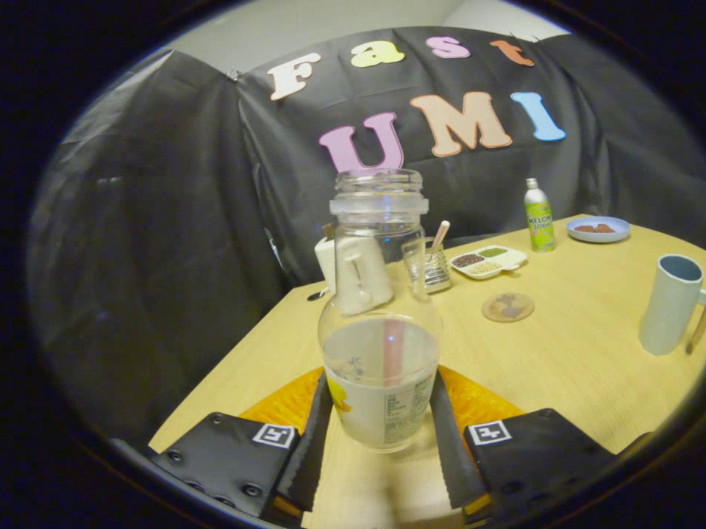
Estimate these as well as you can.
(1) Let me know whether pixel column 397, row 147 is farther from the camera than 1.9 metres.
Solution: no
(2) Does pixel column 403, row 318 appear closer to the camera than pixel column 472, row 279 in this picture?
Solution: yes
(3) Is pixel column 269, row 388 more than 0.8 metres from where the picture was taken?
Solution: no
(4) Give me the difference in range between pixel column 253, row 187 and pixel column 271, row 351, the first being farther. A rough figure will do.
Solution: 0.36 metres
